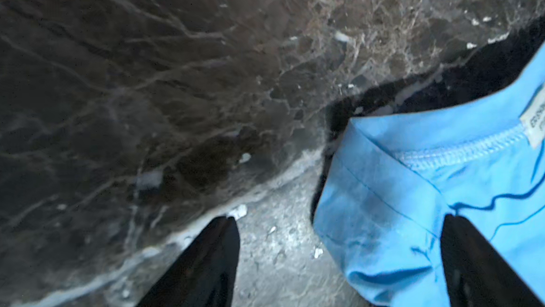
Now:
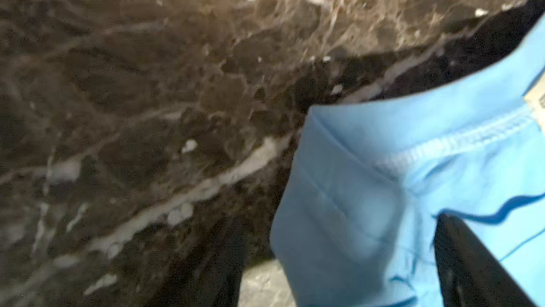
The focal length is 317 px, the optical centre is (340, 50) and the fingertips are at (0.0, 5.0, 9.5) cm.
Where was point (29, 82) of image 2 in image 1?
[125, 108]
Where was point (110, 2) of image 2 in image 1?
[186, 43]
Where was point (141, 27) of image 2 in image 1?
[210, 63]
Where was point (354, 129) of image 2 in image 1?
[384, 134]
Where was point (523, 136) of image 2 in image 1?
[516, 148]
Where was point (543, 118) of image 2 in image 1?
[532, 135]
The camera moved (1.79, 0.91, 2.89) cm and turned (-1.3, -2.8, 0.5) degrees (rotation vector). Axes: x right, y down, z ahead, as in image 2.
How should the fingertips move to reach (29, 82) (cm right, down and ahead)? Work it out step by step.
Same point in image 1: (125, 108)
Lens distortion: small
Corrected for the turn = (125, 108) rotated by (1.3, 2.8, -0.5) degrees = (148, 101)
Parallax in x = 148 − 29 = 119 px
Pixels from centre = 148 − 340 = -192 px
Depth = (focal length × move right − pixels from centre × move ahead) / parallax = (317 × 1.79 − (-192) × 2.89) / 119 = (567.43 − (-554.88)) / 119 = 1122.31 / 119 = 9.4 cm
Right of the camera = (x − centre x) × depth / focal length = (29 − 340) × 9.4 / 317 = -9.2 cm
Down from the camera = (y − centre y) × depth / focal length = (82 − 50) × 9.4 / 317 = 0.9 cm
From the fingertips = (right, down, depth) − fingertips = (-9.2, 0.9, 9.4) − (0.0, 5.0, 9.5) = (-9.2, -4.1, -0.1) cm
Between the fingers? no
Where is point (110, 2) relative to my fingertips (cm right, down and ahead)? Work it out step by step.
Same point in image 1: (186, 43)
Lens distortion: small
Corrected for the turn = (186, 43) rotated by (1.3, 2.8, -0.5) degrees = (205, 37)
Parallax in x = 205 − 110 = 95 px
Pixels from centre = 205 − 340 = -135 px
Depth = (focal length × move right − pixels from centre × move ahead) / parallax = (317 × 1.79 − (-135) × 2.89) / 95 = (567.43 − (-390.15)) / 95 = 957.58 / 95 = 10.1 cm
Right of the camera = (x − centre x) × depth / focal length = (110 − 340) × 10.1 / 317 = -7.3 cm
Down from the camera = (y − centre y) × depth / focal length = (2 − 50) × 10.1 / 317 = -1.5 cm
From the fingertips = (right, down, depth) − fingertips = (-7.3, -1.5, 10.1) − (0.0, 5.0, 9.5) = (-7.3, -6.5, 0.6) cm
Between the fingers? no
